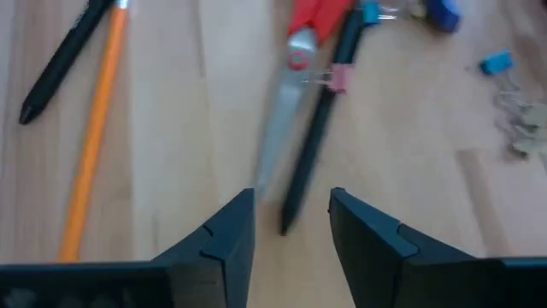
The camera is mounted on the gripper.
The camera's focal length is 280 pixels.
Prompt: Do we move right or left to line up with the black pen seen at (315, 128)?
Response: right

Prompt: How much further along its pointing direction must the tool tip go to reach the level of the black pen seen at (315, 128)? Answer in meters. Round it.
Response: 0.05 m

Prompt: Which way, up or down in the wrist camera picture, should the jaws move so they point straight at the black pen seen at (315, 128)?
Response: up

